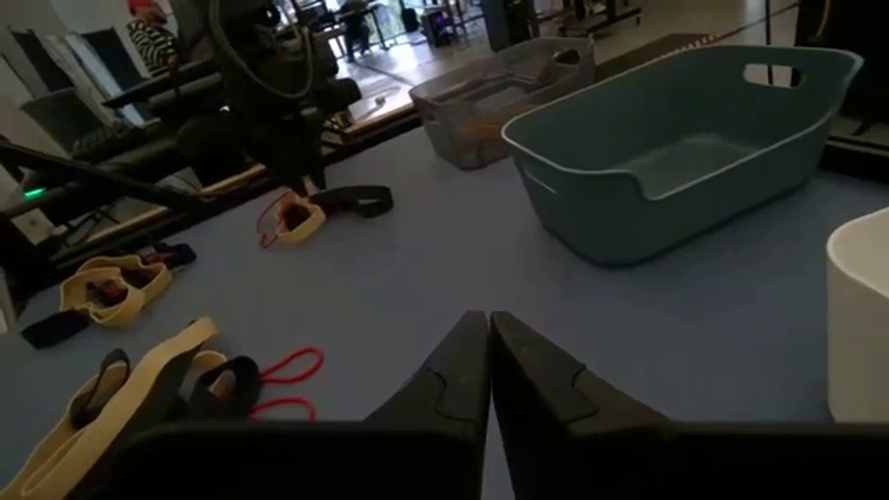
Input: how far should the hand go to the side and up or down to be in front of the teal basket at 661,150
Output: right by 7.0 inches, up by 0.0 inches
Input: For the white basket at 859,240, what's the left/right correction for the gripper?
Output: right by 5.2 inches
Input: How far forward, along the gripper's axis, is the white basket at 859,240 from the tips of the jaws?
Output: 2.1 inches
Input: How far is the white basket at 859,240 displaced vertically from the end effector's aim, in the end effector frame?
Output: up by 0.2 inches
